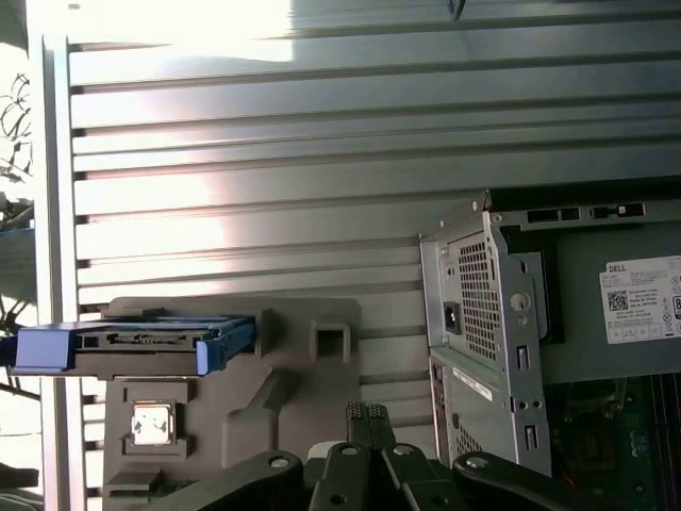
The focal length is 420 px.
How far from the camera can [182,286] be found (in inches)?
14.73

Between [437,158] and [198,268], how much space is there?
0.238 metres

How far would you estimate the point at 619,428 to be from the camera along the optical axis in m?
0.354

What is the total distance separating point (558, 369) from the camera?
0.711 ft

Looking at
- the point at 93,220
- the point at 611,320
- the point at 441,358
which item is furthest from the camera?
the point at 93,220

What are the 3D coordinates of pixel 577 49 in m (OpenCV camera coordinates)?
(0.224, -0.200, 0.393)

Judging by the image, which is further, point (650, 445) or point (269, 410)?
point (650, 445)

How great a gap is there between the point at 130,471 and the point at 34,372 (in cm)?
18.9

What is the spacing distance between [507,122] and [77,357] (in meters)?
0.382

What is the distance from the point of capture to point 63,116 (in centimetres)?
37.9

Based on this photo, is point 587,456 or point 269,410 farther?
point 587,456

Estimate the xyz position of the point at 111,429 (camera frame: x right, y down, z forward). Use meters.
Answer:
(-0.197, 0.144, 0.357)

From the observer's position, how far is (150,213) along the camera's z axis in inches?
14.84

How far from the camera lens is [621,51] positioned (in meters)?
0.394

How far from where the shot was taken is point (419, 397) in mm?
372

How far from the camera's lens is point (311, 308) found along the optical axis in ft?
1.216

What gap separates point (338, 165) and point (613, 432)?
1.086 ft

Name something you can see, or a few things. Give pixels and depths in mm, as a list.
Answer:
- small square chip (151, 424): 347 mm
- open computer case (479, 309): 278 mm
- grey moulded fixture (319, 395): 366 mm
